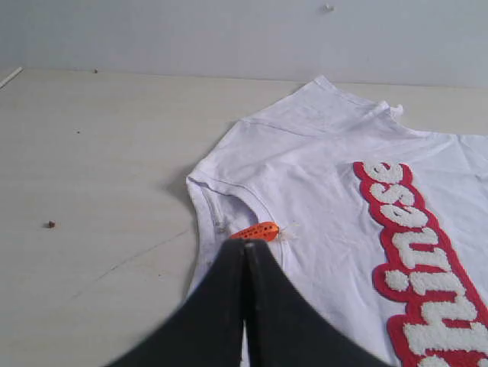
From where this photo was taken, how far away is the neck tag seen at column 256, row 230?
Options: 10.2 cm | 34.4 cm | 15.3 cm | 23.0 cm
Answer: 34.4 cm
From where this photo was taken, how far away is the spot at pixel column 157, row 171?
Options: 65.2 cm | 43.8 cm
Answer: 43.8 cm
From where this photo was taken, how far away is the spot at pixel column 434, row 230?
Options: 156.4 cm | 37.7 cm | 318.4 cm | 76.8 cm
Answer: 37.7 cm
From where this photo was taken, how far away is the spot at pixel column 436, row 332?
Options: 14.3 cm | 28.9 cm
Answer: 28.9 cm
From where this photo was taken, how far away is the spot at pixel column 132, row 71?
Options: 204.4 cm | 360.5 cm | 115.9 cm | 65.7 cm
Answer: 65.7 cm
